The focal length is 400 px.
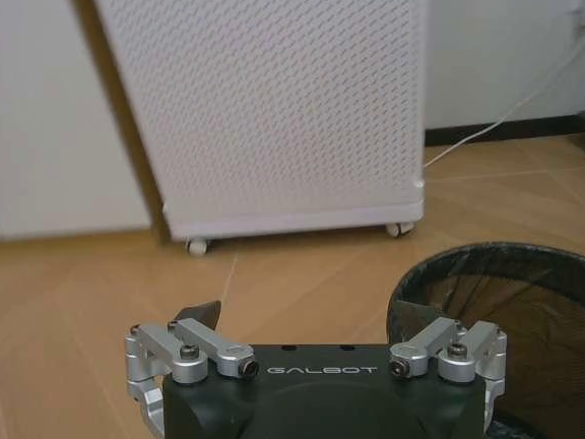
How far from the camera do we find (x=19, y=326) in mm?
811

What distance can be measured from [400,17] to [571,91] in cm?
83.6

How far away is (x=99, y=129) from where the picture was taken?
0.80 meters

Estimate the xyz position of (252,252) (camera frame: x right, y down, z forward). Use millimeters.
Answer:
(-92, 76, 921)

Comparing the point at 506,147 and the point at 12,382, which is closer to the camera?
the point at 12,382

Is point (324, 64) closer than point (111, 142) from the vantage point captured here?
Yes

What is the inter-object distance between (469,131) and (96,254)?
3.716 feet

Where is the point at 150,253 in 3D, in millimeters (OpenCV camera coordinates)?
(-345, 83, 971)

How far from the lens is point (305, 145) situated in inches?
30.07

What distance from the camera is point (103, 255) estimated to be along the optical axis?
99.1 centimetres

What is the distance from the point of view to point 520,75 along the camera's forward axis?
115.7 cm

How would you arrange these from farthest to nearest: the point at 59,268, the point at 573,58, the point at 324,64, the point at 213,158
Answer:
the point at 573,58 → the point at 59,268 → the point at 213,158 → the point at 324,64

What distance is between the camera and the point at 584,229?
0.83 metres

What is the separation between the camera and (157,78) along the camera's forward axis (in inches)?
28.16

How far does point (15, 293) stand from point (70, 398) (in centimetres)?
40.9

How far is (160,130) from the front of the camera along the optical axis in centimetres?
76.7

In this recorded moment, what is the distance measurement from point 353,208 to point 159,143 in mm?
411

